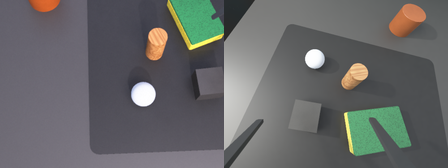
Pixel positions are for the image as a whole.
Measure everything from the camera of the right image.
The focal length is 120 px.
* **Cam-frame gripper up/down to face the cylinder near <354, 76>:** up
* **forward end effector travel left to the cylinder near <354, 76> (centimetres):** 7
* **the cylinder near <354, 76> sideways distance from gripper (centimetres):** 6 to the right
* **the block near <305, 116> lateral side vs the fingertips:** left
